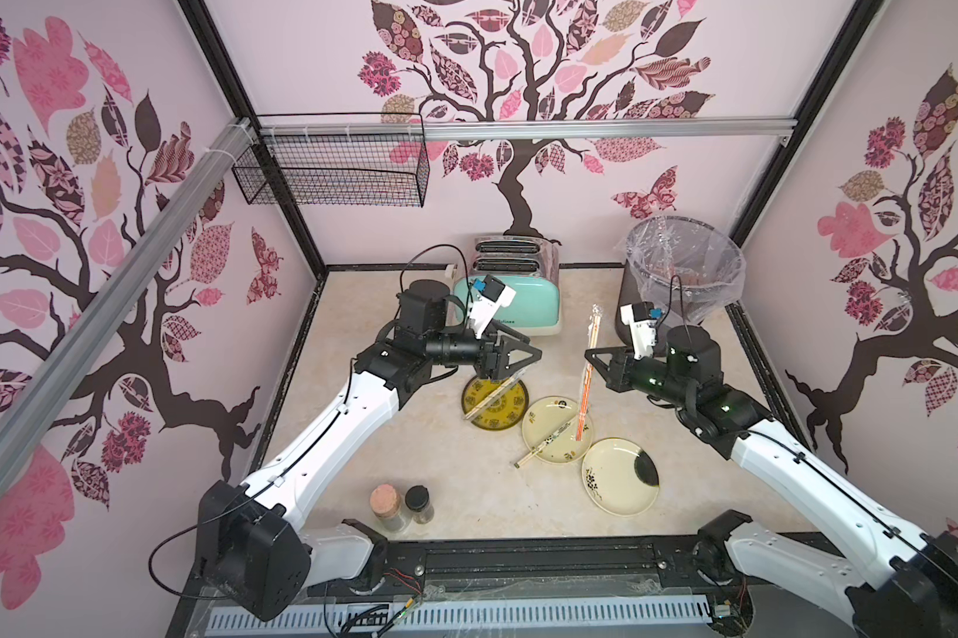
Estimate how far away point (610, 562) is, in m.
0.777
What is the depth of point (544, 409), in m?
0.920
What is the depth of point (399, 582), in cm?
73.5
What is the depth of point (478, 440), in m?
0.910
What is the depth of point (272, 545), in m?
0.383
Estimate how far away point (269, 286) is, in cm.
102.5
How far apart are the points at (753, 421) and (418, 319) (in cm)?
45.4
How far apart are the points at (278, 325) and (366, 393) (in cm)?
66.3
